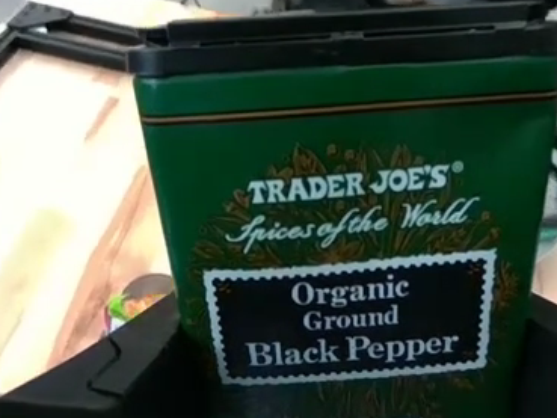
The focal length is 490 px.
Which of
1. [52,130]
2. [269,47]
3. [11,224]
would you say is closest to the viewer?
[269,47]

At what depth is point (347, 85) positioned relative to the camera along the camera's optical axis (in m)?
0.062

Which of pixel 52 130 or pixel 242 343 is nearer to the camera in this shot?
pixel 242 343

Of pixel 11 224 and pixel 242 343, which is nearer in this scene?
pixel 242 343

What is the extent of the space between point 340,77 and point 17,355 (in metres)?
0.434

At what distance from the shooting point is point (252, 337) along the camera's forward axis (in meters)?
0.075

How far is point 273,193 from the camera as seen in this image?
67 millimetres

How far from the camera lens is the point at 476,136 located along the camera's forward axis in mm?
64

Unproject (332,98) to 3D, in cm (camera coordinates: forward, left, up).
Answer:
(6.2, -0.7, 1.4)

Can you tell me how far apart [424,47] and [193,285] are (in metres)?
0.046

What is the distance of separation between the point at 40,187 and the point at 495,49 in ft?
1.739

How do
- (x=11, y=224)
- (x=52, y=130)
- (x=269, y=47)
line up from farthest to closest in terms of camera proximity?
(x=52, y=130) > (x=11, y=224) > (x=269, y=47)

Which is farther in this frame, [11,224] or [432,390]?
[11,224]

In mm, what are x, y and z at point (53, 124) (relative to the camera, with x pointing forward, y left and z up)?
(572, 259, 98)

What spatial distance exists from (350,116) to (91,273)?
1.457 feet

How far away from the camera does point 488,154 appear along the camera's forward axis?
6.5 centimetres

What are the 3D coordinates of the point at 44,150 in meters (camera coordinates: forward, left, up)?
(0.546, 0.257, 0.065)

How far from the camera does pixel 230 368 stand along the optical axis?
77mm

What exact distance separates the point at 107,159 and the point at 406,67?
531 millimetres

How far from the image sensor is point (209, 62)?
0.200 ft

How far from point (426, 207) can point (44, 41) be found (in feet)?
2.264

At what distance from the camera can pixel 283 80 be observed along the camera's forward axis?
62 mm

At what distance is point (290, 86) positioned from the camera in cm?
6.2
